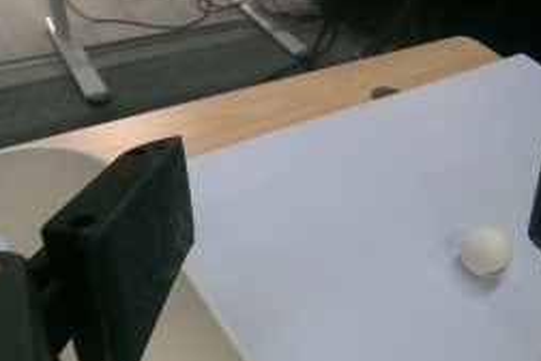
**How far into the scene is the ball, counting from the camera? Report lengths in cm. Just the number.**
35.3

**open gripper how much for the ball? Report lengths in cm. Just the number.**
4.1

